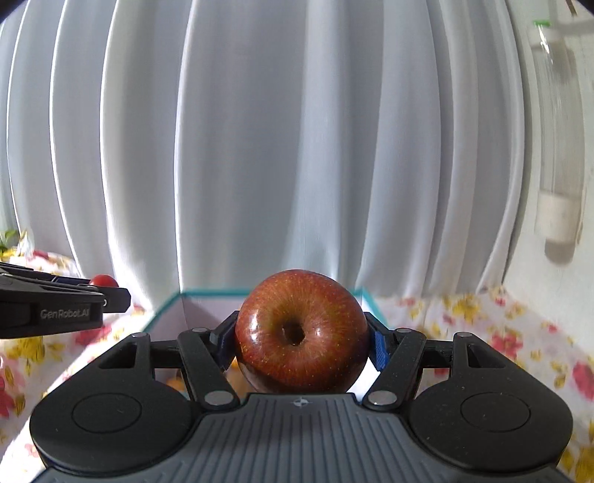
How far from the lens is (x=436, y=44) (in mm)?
356

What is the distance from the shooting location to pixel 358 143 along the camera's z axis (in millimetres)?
442

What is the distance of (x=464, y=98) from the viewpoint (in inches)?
15.24

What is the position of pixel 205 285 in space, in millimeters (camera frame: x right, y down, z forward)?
(-184, 67, 512)

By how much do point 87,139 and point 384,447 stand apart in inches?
24.97

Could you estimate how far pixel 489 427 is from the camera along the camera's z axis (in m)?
0.039

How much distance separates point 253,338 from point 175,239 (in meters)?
0.441

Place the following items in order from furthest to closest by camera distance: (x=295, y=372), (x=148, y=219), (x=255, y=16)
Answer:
(x=148, y=219) > (x=255, y=16) > (x=295, y=372)

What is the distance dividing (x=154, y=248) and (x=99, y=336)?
0.724 feet

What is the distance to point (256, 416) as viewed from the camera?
5.1 centimetres

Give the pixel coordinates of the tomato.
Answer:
(104, 281)

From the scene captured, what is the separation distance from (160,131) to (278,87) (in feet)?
0.717

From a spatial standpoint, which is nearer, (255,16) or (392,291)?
(255,16)

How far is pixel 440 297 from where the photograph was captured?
1.817 ft

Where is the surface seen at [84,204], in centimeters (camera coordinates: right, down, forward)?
(-45.9, -9.7, 45.3)

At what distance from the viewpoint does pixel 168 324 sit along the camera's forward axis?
1.176 feet

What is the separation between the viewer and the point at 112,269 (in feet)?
1.711

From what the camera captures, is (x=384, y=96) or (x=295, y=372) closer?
(x=295, y=372)

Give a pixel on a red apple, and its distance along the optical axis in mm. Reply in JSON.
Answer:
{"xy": [302, 331], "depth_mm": 107}
